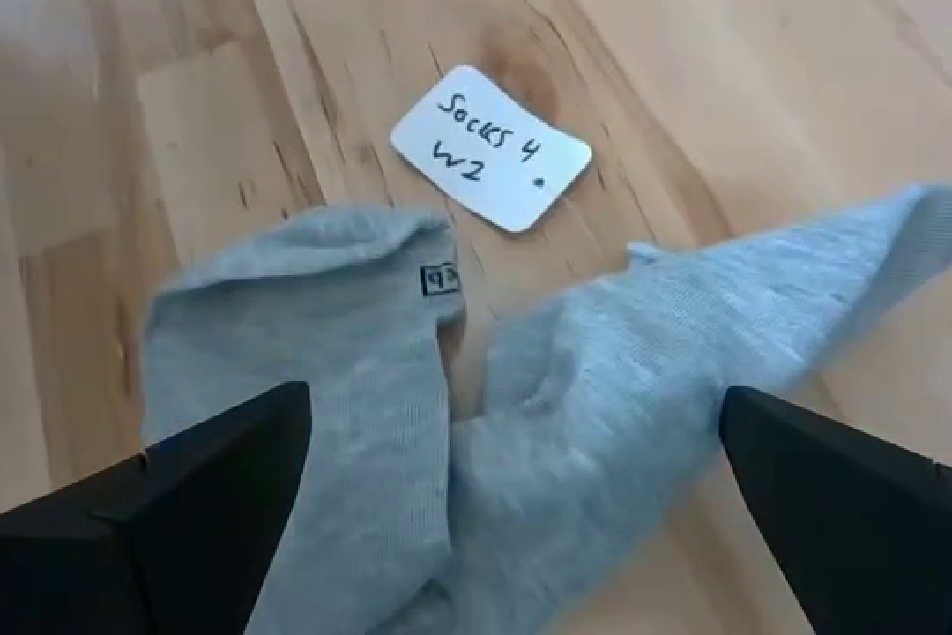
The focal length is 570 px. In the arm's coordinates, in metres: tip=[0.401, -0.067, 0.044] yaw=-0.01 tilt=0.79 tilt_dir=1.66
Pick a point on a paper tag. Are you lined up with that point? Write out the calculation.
Paper tag: pixel (501, 161)
Where the gripper would land if lowered straight down: (521, 437)
Offset right in the picture: about -0.003 m
Offset up in the picture: about 0.082 m
Picture right, in the arm's axes = (cos(yaw), sin(yaw)) = (cos(-0.01), sin(-0.01)) = (1.000, -0.010)
Picture up, in the arm's axes = (-sin(yaw), cos(yaw)) = (0.010, 1.000)
Move = offset right * picture right + offset up * picture up = -0.003 * (1.000, -0.010) + 0.082 * (0.010, 1.000) = (-0.002, 0.082) m
Goal = tip + move = (0.401, -0.067) + (-0.002, 0.082) = (0.399, 0.015) m
Distance to move = sqrt((-0.002)^2 + 0.082^2) = 0.082 m
Lined up (within 0.02 m)? 0.082 >= 0.02, so no
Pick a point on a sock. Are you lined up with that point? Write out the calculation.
Sock: pixel (587, 447)
Where the gripper would land if lowered straight down: (521, 437)
Offset right in the picture: about 0.013 m
Offset up in the picture: about -0.004 m
Picture right, in the arm's axes = (cos(yaw), sin(yaw)) = (cos(-0.01), sin(-0.01)) = (1.000, -0.010)
Picture up, in the arm's axes = (-sin(yaw), cos(yaw)) = (0.010, 1.000)
Move = offset right * picture right + offset up * picture up = 0.013 * (1.000, -0.010) + (-0.004) * (0.010, 1.000) = (0.013, -0.004) m
Goal = tip + move = (0.401, -0.067) + (0.013, -0.004) = (0.414, -0.071) m
Distance to move = sqrt(0.013^2 + (-0.004)^2) = 0.014 m
Lined up (within 0.02 m)? 0.014 < 0.02, so yes
